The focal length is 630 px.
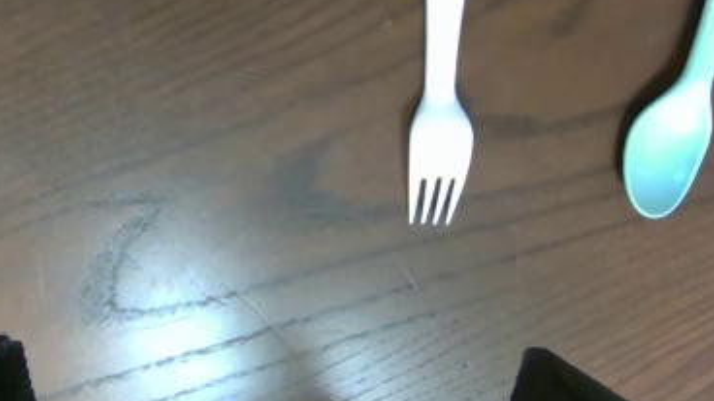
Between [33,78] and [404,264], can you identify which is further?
[404,264]

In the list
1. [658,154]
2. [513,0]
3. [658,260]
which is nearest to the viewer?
[513,0]

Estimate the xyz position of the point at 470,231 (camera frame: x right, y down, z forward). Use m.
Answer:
(0.047, 0.013, 0.281)

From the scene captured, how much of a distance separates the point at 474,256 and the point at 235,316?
0.107 m

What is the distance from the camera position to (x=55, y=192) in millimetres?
246

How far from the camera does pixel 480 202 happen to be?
0.278m

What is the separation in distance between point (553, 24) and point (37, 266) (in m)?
0.235

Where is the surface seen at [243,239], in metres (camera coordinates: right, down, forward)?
(-0.049, 0.016, 0.266)

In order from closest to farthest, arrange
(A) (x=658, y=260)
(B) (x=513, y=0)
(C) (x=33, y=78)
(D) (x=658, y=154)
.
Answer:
(C) (x=33, y=78)
(B) (x=513, y=0)
(D) (x=658, y=154)
(A) (x=658, y=260)

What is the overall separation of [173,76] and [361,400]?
0.169 metres

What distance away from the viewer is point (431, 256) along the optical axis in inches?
11.10

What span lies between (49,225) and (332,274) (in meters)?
0.122

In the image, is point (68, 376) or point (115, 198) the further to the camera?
point (68, 376)

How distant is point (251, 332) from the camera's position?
0.279 metres

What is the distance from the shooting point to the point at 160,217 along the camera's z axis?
0.257m

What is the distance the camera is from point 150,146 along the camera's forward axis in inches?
9.74

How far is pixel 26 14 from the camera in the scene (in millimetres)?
224

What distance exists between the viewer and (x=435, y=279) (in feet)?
0.937

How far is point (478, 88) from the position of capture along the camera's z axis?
0.263m

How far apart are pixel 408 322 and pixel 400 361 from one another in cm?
1.9

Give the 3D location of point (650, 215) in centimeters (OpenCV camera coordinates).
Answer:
(12.0, 0.6, 28.1)

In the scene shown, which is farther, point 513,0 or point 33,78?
point 513,0

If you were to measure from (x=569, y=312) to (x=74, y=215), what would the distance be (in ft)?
0.725
